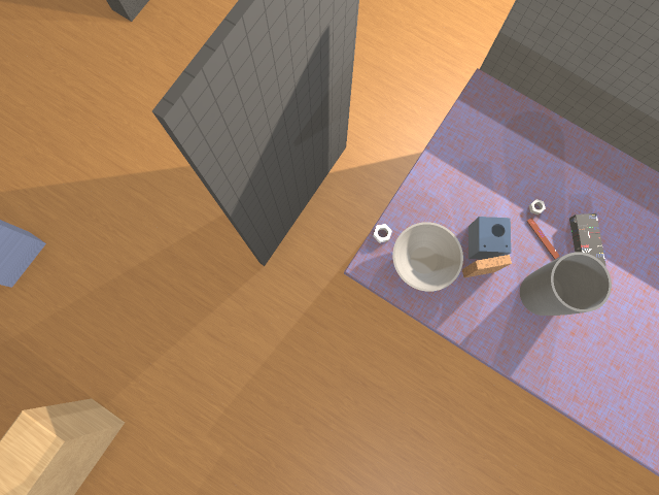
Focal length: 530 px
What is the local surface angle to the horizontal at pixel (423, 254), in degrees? 0
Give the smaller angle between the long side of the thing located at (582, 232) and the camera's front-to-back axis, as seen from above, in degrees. 5
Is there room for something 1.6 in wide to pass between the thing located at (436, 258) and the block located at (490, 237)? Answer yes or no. No.
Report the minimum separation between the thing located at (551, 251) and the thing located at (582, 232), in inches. 1.3
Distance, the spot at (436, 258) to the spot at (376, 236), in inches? 5.0
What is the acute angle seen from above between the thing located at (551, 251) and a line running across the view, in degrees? 58
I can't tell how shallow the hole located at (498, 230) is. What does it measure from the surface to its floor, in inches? 0.6
